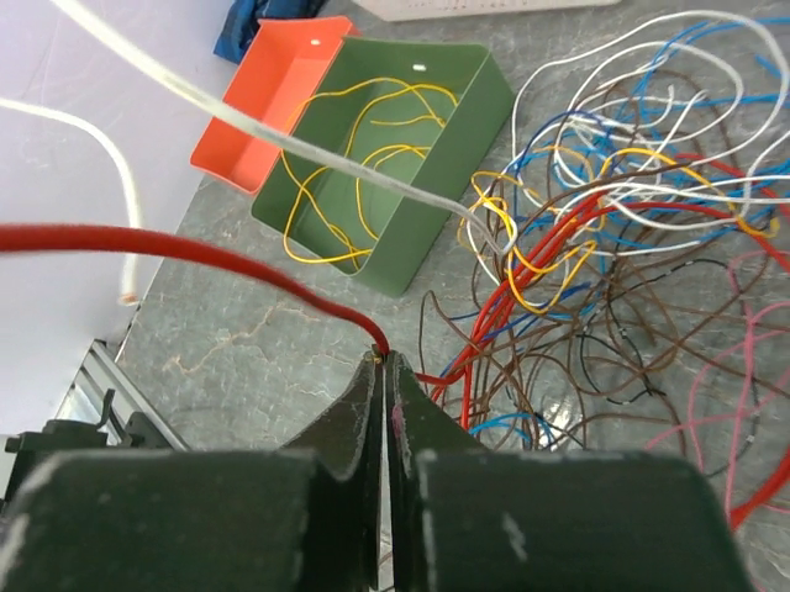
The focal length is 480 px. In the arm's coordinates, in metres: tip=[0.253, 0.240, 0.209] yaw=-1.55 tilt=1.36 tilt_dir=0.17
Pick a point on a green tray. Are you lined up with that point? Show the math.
Green tray: at (451, 173)
Spot straight below the gripper: (571, 441)
Gap right in the image ~ -0.049 m
Gap up in the image ~ 0.203 m
Image right, in the arm's axes = (cos(yaw), sin(yaw)) = (cos(-1.55), sin(-1.55)) = (0.021, -1.000)
Image up, in the arm's axes = (-sin(yaw), cos(yaw)) = (1.000, 0.021)
Move = gap right * image right + gap up * image up = -0.049 * (0.021, -1.000) + 0.203 * (1.000, 0.021) = (0.202, 0.053) m
Goal = tip + move = (0.253, 0.240) + (0.202, 0.053) = (0.455, 0.293) m
Distance to move = sqrt(0.202**2 + 0.053**2) = 0.209 m
Lined up (within 0.02 m)? 0.209 >= 0.02, so no
